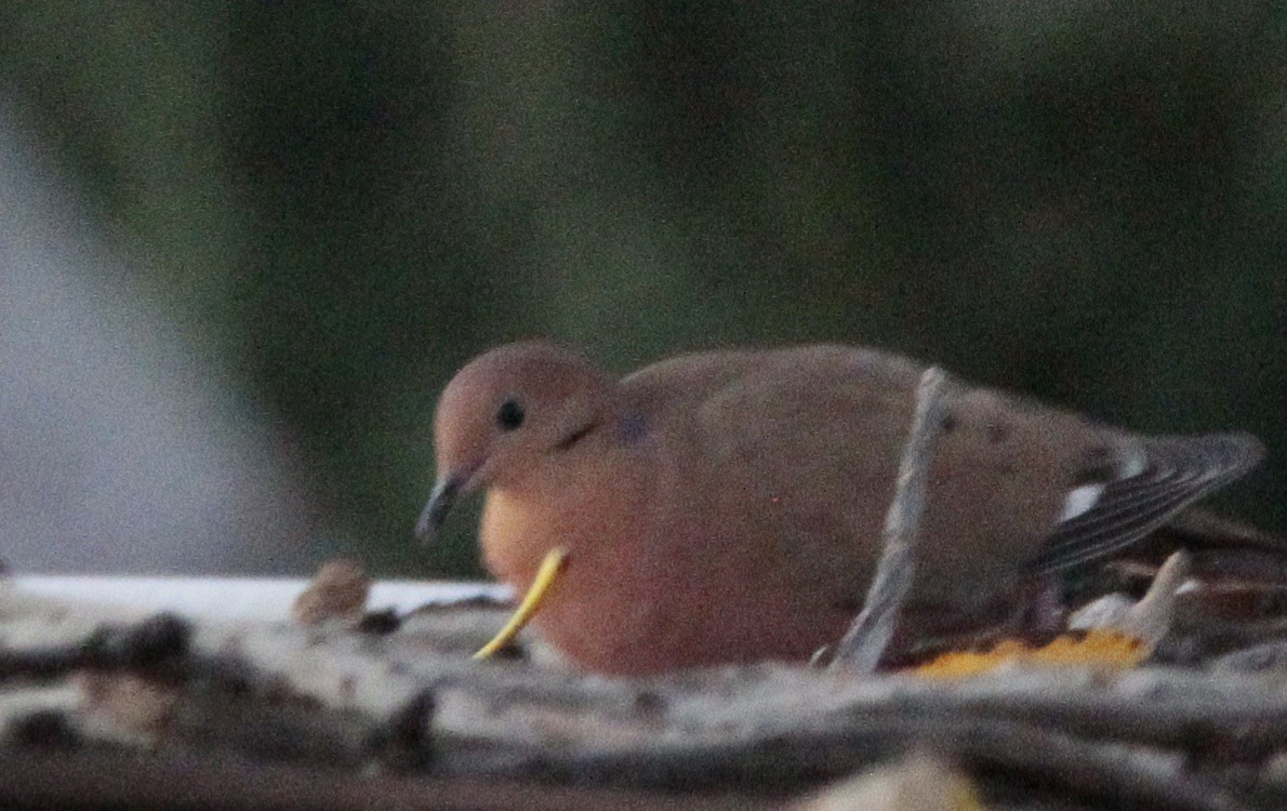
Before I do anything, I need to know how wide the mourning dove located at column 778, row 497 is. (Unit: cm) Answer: 8.6 cm
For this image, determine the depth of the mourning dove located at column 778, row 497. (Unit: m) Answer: 0.768 m
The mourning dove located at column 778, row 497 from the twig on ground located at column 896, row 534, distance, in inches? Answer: 2.6 in
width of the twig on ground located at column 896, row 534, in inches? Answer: 0.3 in
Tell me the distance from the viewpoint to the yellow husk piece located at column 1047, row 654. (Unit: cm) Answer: 68.0 cm
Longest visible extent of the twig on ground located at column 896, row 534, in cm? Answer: 7.9 cm
